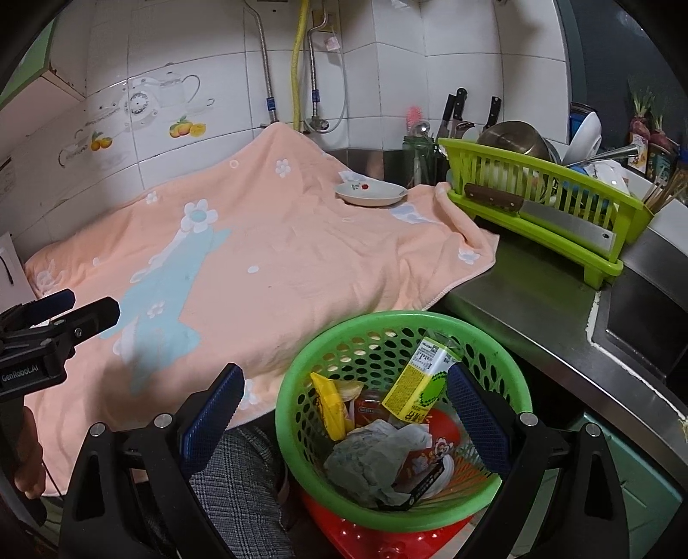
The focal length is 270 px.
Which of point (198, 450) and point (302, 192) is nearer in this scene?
point (198, 450)

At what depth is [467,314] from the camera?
0.322 meters

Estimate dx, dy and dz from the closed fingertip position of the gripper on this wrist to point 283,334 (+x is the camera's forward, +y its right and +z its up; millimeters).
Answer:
(159, -68, -10)

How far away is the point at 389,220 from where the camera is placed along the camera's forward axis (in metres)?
0.521

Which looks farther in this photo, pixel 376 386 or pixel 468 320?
pixel 376 386

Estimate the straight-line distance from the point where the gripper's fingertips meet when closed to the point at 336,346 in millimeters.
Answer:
205

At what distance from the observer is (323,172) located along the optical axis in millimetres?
652

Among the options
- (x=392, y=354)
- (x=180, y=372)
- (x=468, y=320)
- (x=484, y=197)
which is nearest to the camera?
(x=180, y=372)

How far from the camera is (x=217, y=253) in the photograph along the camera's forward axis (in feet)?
1.504

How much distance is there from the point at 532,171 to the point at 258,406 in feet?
1.771

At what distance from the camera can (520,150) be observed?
366mm

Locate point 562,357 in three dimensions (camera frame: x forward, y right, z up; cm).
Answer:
(21.7, 25.0, -7.4)

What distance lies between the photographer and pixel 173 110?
44.5 cm

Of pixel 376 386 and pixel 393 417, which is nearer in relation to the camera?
pixel 393 417

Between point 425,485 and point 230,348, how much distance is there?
292 mm

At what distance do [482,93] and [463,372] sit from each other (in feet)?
2.745

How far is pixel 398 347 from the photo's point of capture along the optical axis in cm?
37.0

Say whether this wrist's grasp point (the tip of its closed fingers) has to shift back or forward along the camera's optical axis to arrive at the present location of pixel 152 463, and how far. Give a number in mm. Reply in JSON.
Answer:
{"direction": "back", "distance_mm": 83}

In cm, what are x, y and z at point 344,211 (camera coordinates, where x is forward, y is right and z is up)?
(55.7, 0.3, 17.6)

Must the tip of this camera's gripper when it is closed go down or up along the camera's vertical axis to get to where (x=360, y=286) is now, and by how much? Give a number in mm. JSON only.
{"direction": "up", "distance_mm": 45}

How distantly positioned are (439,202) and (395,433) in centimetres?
44.3

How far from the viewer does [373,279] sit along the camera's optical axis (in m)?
0.345

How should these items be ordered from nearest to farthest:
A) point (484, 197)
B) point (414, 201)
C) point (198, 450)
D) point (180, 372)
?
point (198, 450) → point (180, 372) → point (484, 197) → point (414, 201)

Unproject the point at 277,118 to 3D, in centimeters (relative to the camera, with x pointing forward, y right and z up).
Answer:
(60.2, -18.3, 48.6)

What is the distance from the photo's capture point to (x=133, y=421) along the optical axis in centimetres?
19.5

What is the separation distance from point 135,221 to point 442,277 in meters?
0.686

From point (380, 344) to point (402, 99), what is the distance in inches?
28.53
